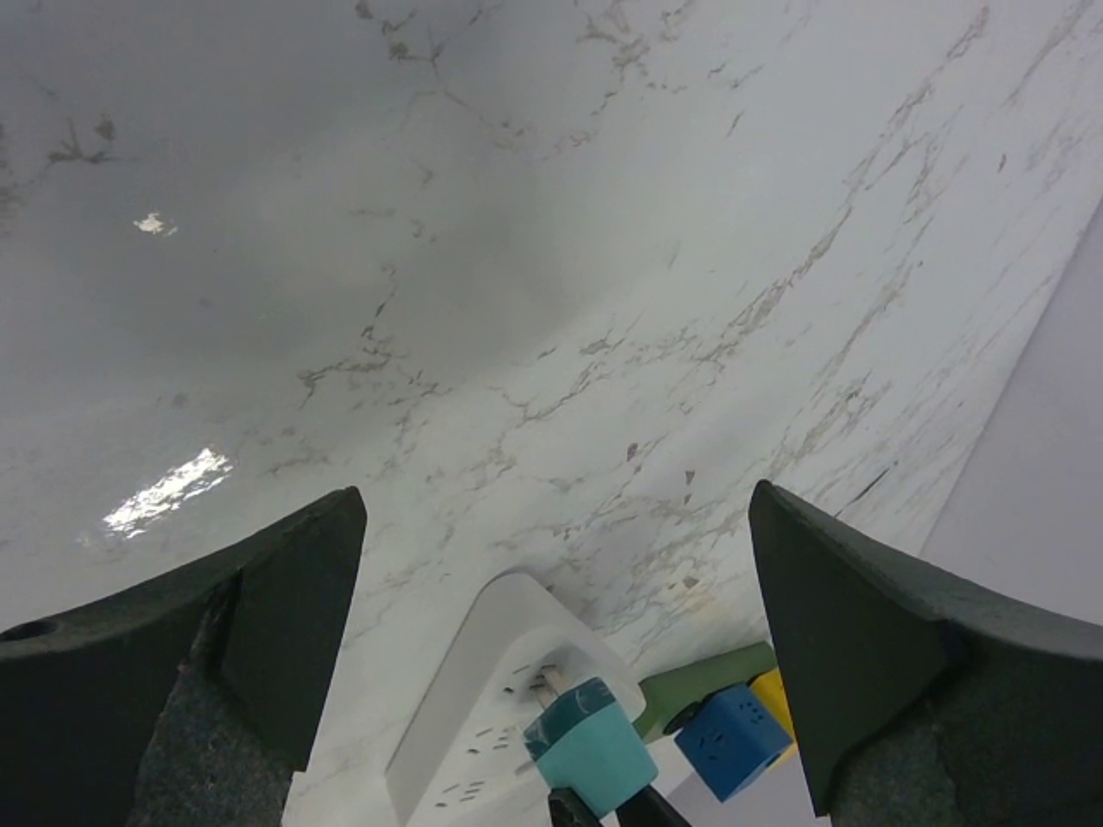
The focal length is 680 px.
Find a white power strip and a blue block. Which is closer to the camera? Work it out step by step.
White power strip: pixel (461, 757), depth ≈ 30.2 cm
Blue block: pixel (733, 739), depth ≈ 52.2 cm
Compare the depths: 30.2 < 52.2
Answer: white power strip
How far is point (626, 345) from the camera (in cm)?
24.5
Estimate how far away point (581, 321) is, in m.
0.222
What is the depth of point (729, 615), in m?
0.548
